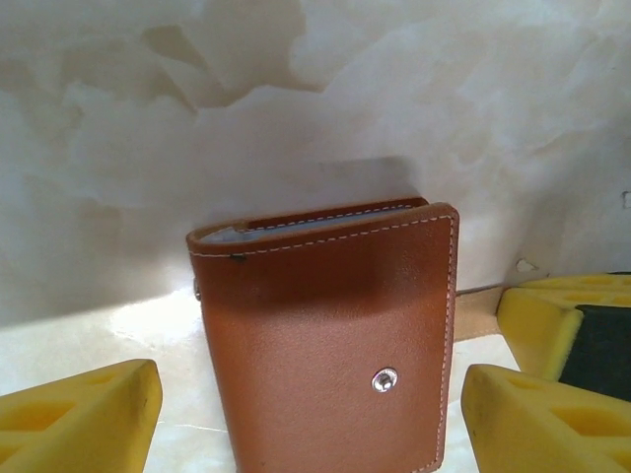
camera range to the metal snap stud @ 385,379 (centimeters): 12
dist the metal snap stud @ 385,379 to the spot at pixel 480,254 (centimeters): 6
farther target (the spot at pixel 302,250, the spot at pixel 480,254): spot at pixel 480,254
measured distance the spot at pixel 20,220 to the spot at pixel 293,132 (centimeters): 7
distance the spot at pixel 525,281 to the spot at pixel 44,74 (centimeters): 17
